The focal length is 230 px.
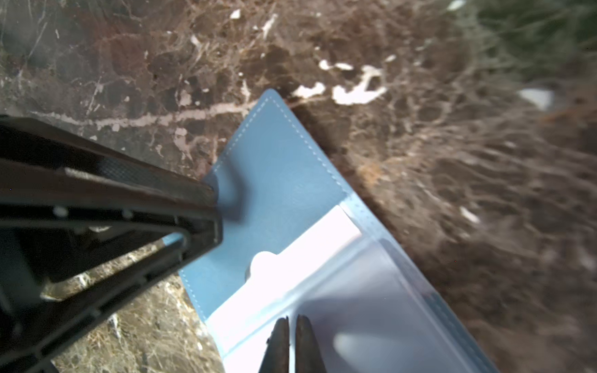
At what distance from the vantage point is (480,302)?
0.081 metres

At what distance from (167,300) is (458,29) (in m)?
0.188

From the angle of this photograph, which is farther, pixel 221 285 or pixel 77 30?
pixel 77 30

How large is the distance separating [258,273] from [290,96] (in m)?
0.081

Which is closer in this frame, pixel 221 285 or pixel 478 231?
pixel 478 231

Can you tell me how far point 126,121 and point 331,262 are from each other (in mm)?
161

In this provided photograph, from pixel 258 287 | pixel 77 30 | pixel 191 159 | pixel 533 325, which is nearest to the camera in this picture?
pixel 533 325

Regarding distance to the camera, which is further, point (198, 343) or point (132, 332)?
point (132, 332)

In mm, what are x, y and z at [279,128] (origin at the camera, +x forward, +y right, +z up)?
(111, -9, 26)

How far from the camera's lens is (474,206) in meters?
0.084

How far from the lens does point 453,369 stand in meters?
0.080

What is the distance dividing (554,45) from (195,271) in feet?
0.561

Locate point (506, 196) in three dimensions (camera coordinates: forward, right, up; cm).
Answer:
(8.1, 7.0, -0.3)

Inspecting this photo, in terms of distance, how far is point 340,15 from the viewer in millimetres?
104

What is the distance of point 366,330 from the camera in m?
0.090

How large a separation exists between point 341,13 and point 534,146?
0.283 ft

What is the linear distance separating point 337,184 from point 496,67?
6.6 cm

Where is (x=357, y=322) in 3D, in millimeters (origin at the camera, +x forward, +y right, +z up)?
(92, 24, -51)

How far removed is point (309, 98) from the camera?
0.354 ft

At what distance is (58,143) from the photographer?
0.081 meters

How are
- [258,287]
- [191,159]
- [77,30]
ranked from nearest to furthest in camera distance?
[258,287], [191,159], [77,30]

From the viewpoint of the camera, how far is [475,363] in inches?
3.10

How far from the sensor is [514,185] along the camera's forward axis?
8.0 centimetres
